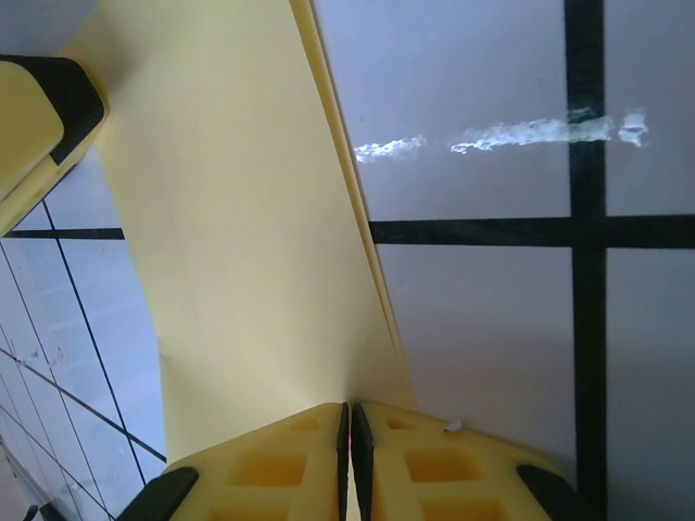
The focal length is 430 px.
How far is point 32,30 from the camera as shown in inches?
5.22

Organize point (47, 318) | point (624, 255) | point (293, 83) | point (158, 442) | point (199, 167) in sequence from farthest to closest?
point (47, 318) → point (158, 442) → point (199, 167) → point (293, 83) → point (624, 255)

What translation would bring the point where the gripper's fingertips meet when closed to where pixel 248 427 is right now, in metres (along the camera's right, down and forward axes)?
(-0.031, 0.014, 0.033)

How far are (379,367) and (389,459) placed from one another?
2.1cm

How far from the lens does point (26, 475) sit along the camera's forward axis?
21.08 inches

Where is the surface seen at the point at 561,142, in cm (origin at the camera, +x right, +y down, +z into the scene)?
(2.6, -1.5, 5.2)

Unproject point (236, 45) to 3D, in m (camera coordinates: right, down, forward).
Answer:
(-0.021, -0.042, 0.080)

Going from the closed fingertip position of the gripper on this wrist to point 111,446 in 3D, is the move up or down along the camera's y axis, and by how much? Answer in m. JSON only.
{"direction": "down", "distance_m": 0.065}

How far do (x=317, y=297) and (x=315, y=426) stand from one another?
0.025 meters

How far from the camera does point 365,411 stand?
0.084 m

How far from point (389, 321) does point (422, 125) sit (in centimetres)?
3.5

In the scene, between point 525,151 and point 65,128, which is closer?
point 525,151

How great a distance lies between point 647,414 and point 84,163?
6.30 inches

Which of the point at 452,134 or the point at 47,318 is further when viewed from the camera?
the point at 47,318

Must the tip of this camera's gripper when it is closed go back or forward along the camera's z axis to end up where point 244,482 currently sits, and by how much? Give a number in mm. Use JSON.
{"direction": "back", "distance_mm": 25}

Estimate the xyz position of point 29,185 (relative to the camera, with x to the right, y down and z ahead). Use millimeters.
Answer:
(-85, -22, 114)

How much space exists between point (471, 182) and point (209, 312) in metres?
0.085

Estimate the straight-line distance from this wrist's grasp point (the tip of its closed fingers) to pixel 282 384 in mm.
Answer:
24

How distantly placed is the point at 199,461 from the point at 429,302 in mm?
44

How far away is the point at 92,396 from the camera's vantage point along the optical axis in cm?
22.5

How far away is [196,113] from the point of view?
0.095m

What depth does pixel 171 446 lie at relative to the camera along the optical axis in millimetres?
171

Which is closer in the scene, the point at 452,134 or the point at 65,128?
the point at 452,134

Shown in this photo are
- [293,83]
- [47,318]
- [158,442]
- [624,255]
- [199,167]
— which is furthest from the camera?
[47,318]

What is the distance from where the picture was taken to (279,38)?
74mm

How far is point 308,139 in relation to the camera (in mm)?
77

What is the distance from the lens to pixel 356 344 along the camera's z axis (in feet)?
0.284
